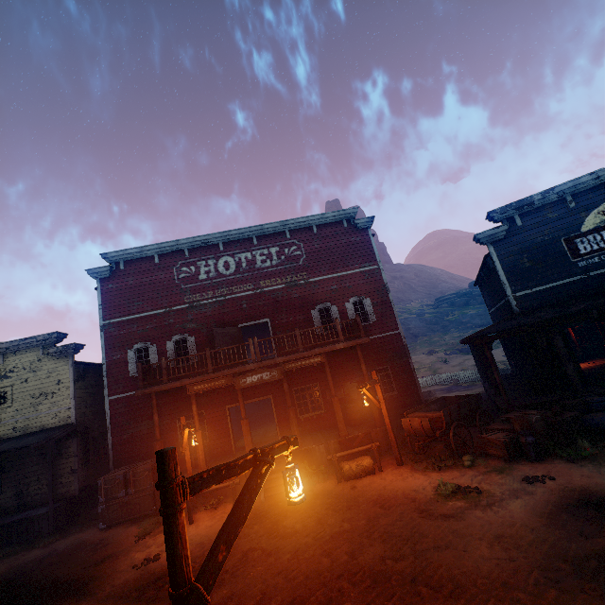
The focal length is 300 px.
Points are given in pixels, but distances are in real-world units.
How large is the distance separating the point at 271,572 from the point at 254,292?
12.6 metres

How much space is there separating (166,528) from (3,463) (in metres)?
18.3

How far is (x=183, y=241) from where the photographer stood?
17438 mm

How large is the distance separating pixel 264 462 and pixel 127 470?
12721 mm

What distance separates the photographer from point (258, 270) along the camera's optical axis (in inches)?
691

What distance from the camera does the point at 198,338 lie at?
16.4 m

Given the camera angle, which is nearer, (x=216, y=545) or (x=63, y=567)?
(x=216, y=545)

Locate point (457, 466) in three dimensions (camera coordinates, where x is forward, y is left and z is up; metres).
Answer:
(9.56, -4.89, -5.18)

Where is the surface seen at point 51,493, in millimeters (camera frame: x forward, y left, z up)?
(12500, 10371, -7910)

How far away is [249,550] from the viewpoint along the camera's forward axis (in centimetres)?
754

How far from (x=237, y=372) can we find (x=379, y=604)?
9636 mm

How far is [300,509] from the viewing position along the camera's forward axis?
9242mm

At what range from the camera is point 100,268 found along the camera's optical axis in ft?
55.0

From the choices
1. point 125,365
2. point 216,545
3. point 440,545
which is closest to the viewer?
point 216,545

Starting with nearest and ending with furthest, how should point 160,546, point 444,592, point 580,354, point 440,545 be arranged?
point 444,592 < point 440,545 < point 160,546 < point 580,354

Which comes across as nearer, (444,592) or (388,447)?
(444,592)

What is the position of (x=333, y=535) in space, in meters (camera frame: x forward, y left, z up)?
(7.31, -0.74, -5.63)

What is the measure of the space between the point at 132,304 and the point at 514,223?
63.7 feet

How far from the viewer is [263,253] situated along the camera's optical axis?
58.5 feet

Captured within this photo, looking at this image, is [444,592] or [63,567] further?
[63,567]

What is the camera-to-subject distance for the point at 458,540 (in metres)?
6.02

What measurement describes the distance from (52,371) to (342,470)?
1518 cm

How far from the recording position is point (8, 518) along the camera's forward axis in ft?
41.4
